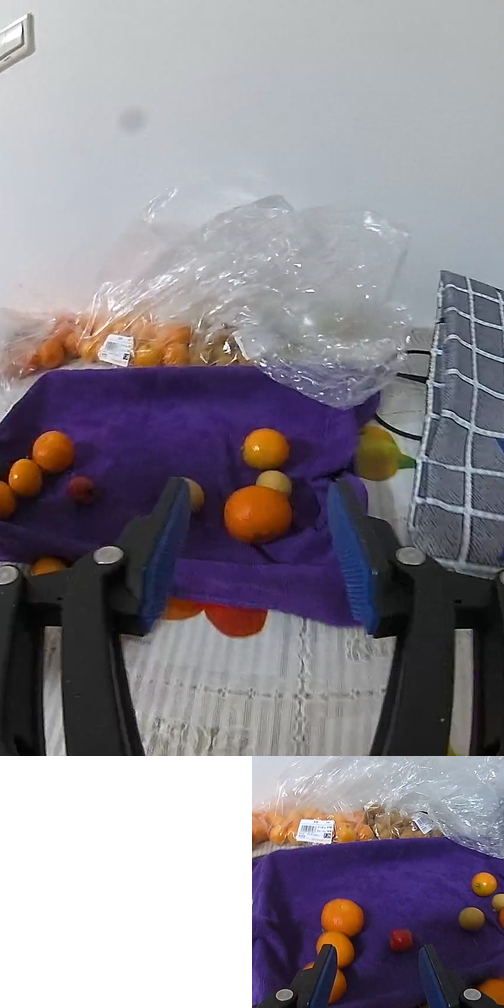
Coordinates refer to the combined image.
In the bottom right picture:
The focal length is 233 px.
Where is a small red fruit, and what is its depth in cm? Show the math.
Location: (401, 939)
Edge pixels: (389, 940), (413, 940)
Size in pixels = 413 - 389 = 24 px
Physical size ~ 2.2 cm
Depth = focal length * physical size / size in pixels = 233 * 2.2 / 24 = 21.4 cm
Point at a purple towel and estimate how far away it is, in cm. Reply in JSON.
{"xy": [381, 886], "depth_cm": 28.9}
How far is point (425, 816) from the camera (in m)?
0.351
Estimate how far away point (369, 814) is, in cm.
37.8
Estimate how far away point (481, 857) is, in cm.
32.7
